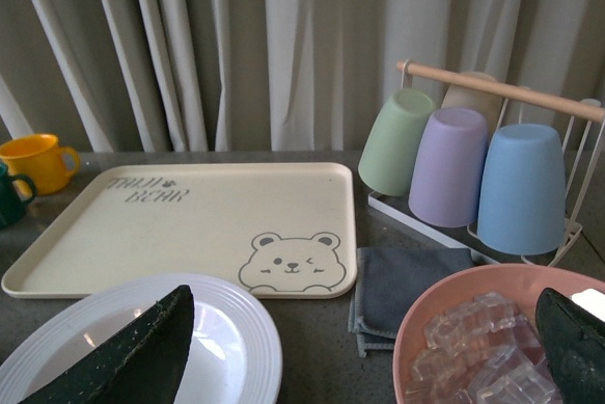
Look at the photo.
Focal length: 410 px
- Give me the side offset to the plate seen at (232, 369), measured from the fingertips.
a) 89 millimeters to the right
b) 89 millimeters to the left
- b
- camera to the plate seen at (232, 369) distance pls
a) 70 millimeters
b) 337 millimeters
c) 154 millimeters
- b
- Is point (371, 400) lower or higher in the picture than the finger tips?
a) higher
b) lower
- b
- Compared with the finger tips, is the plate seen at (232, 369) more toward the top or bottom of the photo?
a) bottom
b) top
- a
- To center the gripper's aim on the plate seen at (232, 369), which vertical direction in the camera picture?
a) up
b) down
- b
